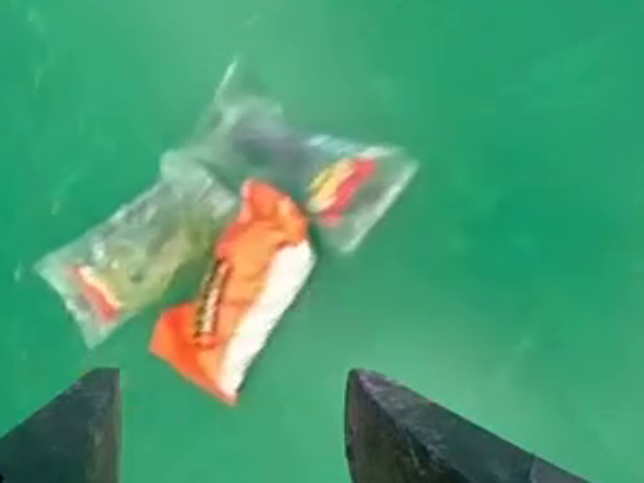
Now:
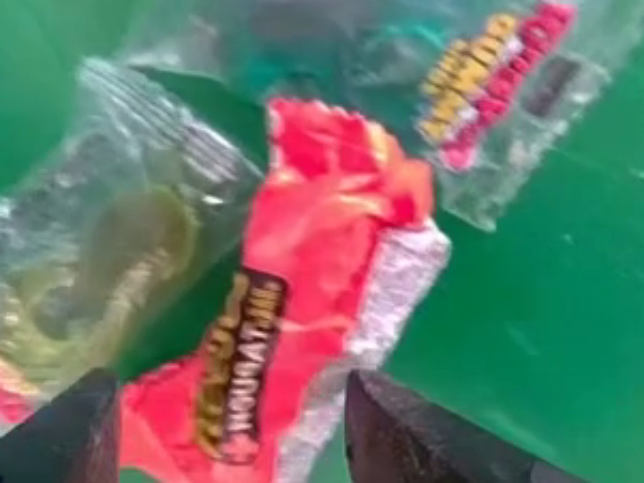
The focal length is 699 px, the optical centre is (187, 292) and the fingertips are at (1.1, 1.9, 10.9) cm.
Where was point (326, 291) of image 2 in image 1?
[250, 271]
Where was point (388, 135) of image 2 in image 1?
[292, 204]
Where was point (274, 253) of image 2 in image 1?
[231, 251]
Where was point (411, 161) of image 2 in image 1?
[300, 218]
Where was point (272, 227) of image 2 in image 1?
[233, 239]
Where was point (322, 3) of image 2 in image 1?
[272, 142]
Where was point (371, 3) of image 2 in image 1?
[291, 146]
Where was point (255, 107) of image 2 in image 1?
[242, 183]
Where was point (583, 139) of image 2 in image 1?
[393, 217]
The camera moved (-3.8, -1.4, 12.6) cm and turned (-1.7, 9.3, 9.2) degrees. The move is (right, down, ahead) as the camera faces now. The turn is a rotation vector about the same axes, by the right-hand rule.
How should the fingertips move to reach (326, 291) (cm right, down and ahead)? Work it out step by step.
Match in image 1: (250, 271)
Lens distortion: small
Without the rotation = (250, 271) rotated by (1.7, -9.3, -9.2) degrees = (131, 250)
Parallax in x = 131 − 326 = -195 px
Pixels from centre = 131 − 187 = -56 px
Depth = (focal length × move right − pixels from centre × move ahead) / parallax = (699 × (-3.8) − (-56) × 12.6) / (-195) = (-2656.2 − (-705.6)) / (-195) = -1950.6 / (-195) = 10.0 cm
Right of the camera = (x − centre x) × depth / focal length = (326 − 187) × 10.0 / 699 = 2.0 cm
Down from the camera = (y − centre y) × depth / focal length = (291 − 292) × 10.0 / 699 = 0.0 cm
From the fingertips = (right, down, depth) − fingertips = (2.0, 0.0, 10.0) − (1.1, 1.9, 10.9) = (0.9, -1.9, -0.9) cm
Would closing now pinch that exact spot? no
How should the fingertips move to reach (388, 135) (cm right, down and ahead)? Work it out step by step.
Match in image 1: (292, 204)
Lens distortion: small
Without the rotation = (292, 204) rotated by (1.7, -9.3, -9.2) degrees = (161, 177)
Parallax in x = 161 − 388 = -227 px
Pixels from centre = 161 − 187 = -26 px
Depth = (focal length × move right − pixels from centre × move ahead) / parallax = (699 × (-3.8) − (-26) × 12.6) / (-227) = (-2656.2 − (-327.6)) / (-227) = -2328.6 / (-227) = 10.3 cm
Right of the camera = (x − centre x) × depth / focal length = (388 − 187) × 10.3 / 699 = 3.0 cm
Down from the camera = (y − centre y) × depth / focal length = (135 − 292) × 10.3 / 699 = -2.3 cm
From the fingertips = (right, down, depth) − fingertips = (3.0, -2.3, 10.3) − (1.1, 1.9, 10.9) = (1.9, -4.2, -0.6) cm
Would closing now pinch that exact spot? no
